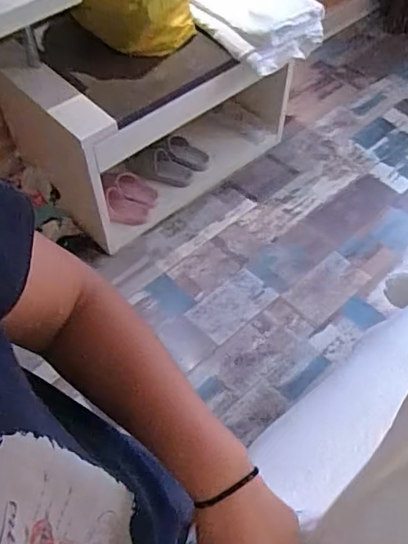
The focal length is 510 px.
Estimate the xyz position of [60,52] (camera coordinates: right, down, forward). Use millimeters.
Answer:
(-358, -541, 1388)

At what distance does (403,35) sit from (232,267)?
135.2 cm

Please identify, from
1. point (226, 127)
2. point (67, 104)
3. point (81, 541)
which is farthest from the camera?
point (226, 127)

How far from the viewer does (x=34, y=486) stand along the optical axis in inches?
10.27

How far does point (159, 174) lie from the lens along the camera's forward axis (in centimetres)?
166.1

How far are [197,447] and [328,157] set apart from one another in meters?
1.601

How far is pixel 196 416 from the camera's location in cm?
39.0

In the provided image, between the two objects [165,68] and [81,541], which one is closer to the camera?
[81,541]

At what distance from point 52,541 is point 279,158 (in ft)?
5.459

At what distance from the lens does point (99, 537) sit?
0.336 metres

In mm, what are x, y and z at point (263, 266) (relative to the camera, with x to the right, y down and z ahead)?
(188, -11, 1599)

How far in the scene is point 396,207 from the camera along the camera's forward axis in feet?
5.717

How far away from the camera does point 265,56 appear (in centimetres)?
141.2

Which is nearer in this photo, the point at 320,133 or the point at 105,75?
the point at 105,75

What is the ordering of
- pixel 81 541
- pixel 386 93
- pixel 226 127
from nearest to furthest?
pixel 81 541 → pixel 226 127 → pixel 386 93

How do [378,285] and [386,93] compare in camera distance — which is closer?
[378,285]

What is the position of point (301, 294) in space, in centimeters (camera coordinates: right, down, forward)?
(30.0, 7.4, 155.6)

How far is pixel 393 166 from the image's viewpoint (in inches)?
71.93

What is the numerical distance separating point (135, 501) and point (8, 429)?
174mm

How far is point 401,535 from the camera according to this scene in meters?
0.374

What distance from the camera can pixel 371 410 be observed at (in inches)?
35.80

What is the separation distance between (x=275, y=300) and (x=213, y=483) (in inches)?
46.67

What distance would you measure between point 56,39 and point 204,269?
2.306 ft
